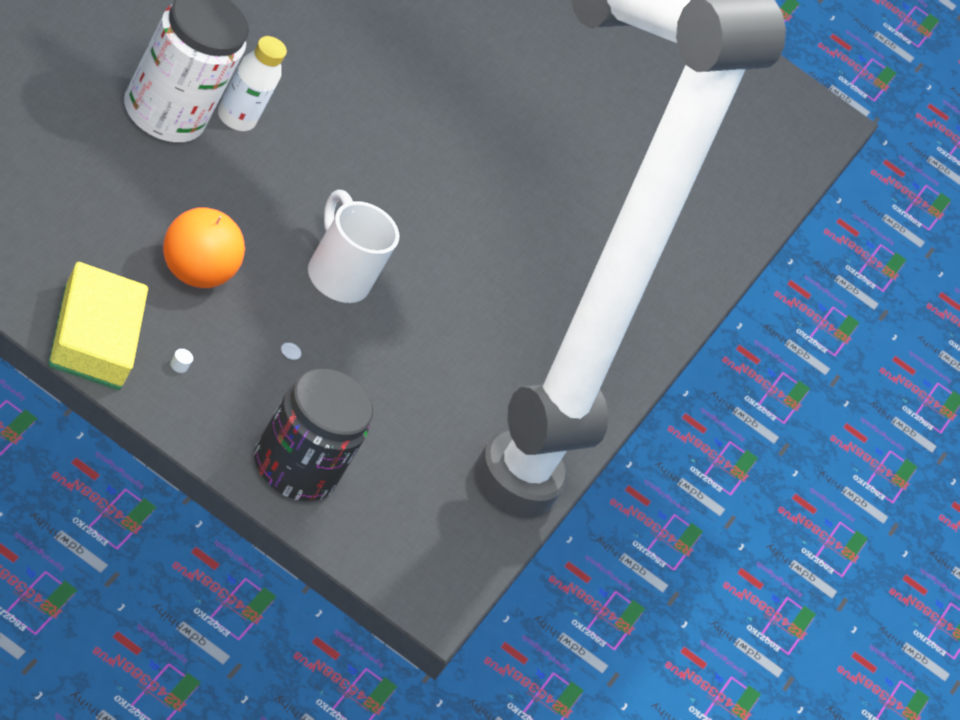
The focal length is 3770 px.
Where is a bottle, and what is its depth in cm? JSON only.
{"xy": [252, 85], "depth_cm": 384.0}
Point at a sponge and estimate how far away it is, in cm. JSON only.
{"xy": [98, 326], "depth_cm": 357.3}
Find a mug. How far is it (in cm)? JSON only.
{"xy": [351, 249], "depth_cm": 373.1}
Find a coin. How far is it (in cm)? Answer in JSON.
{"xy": [290, 351], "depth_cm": 370.4}
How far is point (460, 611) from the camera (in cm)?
357.5
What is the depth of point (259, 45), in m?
3.82
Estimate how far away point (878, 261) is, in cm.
564.4
